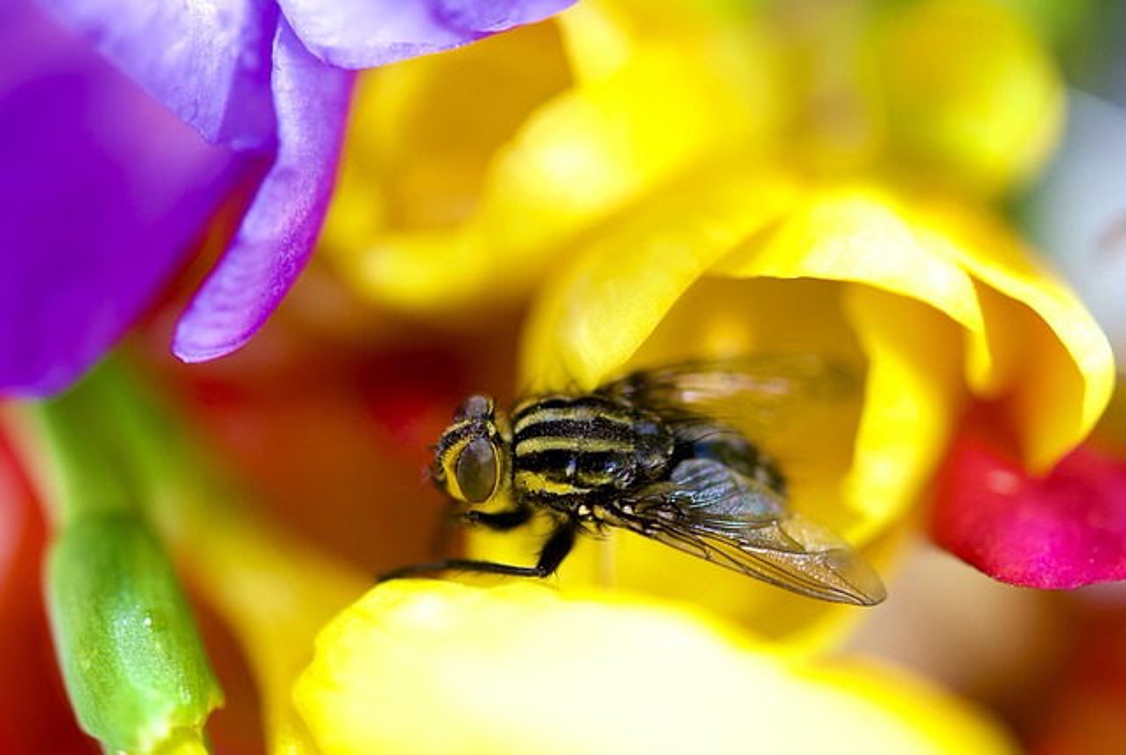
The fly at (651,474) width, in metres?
0.004 m.
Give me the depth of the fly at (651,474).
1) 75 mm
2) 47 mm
1
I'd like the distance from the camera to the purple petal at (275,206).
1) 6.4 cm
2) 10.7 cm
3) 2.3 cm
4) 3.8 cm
1
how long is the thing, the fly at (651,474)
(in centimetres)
1.2 cm.
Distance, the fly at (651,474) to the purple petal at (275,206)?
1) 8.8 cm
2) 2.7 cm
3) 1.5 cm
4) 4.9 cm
3
